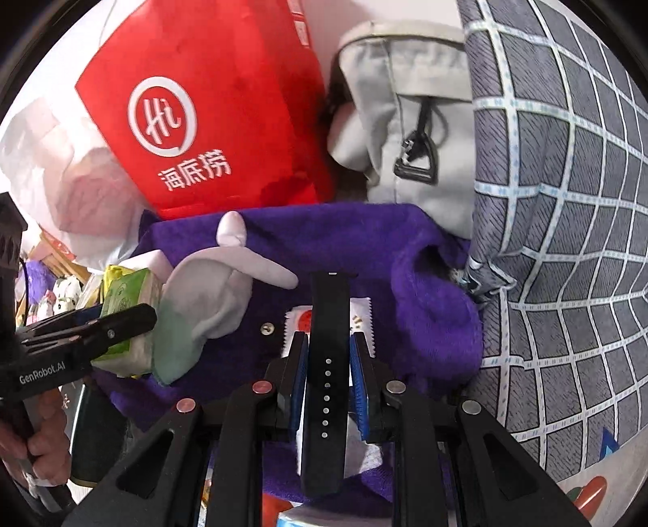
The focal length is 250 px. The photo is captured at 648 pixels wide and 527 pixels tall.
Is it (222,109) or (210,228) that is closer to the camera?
(222,109)

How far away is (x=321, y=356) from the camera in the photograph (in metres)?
0.116

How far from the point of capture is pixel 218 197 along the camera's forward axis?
222 millimetres

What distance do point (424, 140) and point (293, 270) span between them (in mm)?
146

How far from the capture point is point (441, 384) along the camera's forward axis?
4.55 inches

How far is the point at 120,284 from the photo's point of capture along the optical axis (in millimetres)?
142

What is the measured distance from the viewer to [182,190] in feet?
0.725

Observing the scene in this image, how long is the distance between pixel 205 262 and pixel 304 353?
0.334 ft

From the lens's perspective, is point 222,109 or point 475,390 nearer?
point 475,390

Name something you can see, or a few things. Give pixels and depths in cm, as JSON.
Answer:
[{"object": "black strap", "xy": [327, 365], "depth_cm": 11.3}, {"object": "sauce packet", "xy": [299, 320], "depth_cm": 17.7}]

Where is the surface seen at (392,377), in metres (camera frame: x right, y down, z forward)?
(0.023, 0.038, 0.085)

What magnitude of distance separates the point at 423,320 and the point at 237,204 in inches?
7.73

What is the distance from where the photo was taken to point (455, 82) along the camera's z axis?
0.345 feet

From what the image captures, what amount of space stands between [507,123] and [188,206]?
290 millimetres

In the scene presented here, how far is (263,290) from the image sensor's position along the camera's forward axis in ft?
0.665

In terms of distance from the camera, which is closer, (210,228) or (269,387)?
(269,387)

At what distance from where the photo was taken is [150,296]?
14.6cm

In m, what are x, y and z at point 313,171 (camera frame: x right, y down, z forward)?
(-0.013, -0.090, 0.202)
